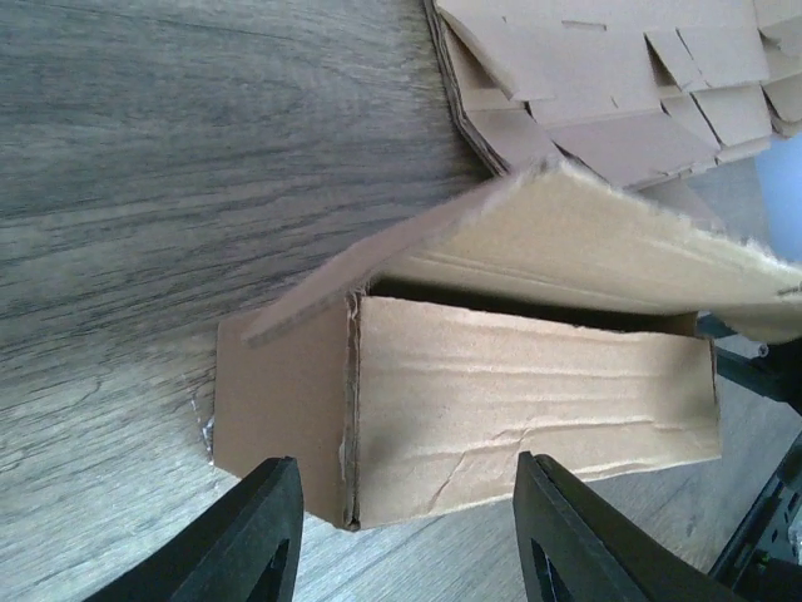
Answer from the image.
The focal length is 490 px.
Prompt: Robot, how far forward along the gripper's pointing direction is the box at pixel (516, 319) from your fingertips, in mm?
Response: 52 millimetres

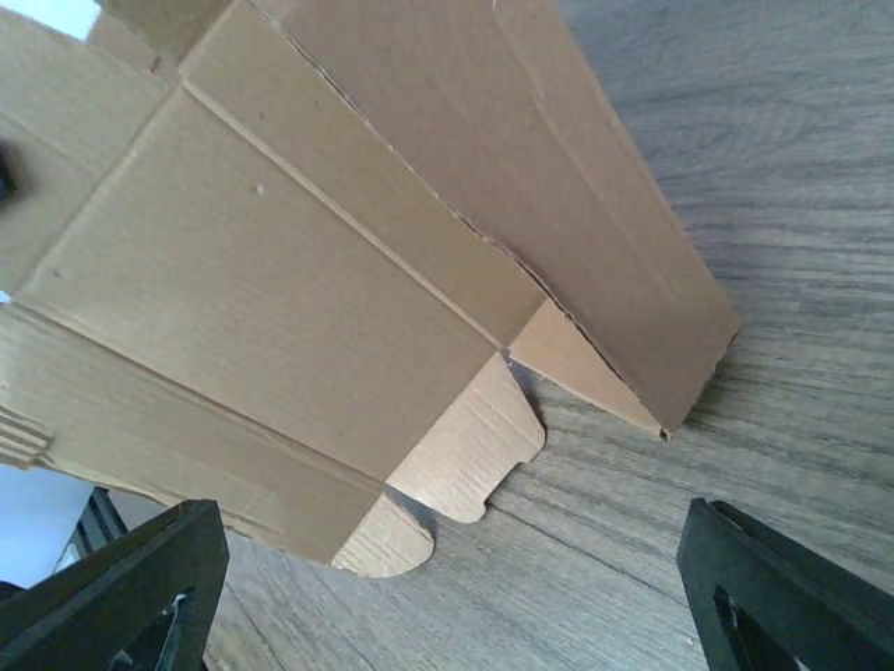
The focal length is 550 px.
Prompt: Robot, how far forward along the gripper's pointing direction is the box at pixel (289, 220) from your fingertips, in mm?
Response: 112 millimetres

